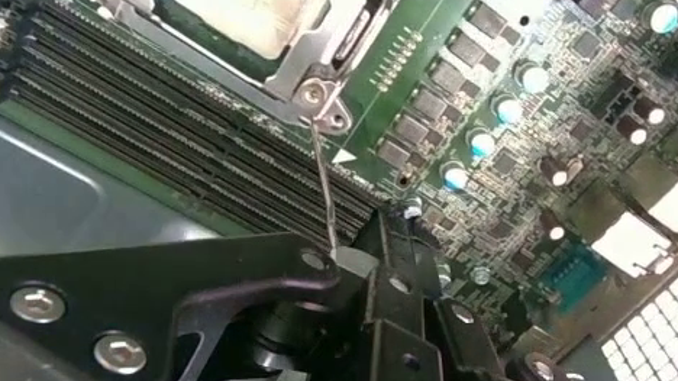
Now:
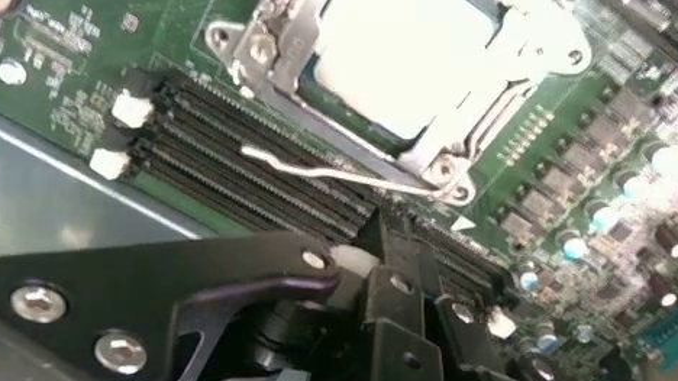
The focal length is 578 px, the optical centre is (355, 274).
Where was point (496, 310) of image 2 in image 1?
hidden
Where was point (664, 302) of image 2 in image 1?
[552, 236]
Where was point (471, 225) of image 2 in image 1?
[352, 157]
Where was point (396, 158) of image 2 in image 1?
[264, 83]
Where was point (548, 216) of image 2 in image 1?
[429, 147]
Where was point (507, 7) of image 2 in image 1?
out of view
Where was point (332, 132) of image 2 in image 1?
[197, 56]
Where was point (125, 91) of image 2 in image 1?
out of view
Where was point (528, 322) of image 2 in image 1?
hidden
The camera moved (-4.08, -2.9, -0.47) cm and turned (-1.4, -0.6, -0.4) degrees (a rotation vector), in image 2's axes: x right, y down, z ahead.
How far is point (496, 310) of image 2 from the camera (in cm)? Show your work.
In image 1: hidden, so can't triangulate
Depth by eye ≈ 21.4 cm
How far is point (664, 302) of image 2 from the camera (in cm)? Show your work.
In image 1: (552, 236)
Lens distortion: small
With the camera's turn undone = (552, 236) rotated by (1.4, 0.6, 0.4) degrees = (559, 223)
Disparity in x = 559 − 664 = -105 px
Pixels from centre = 559 − 355 = 204 px
Depth = (focal length × move right − pixels from centre × move ahead) / disparity = (578 × (-4.08) − 204 × (-0.47)) / (-105) = (-2358.24 − (-95.88)) / (-105) = -2262.36 / (-105) = 21.5 cm
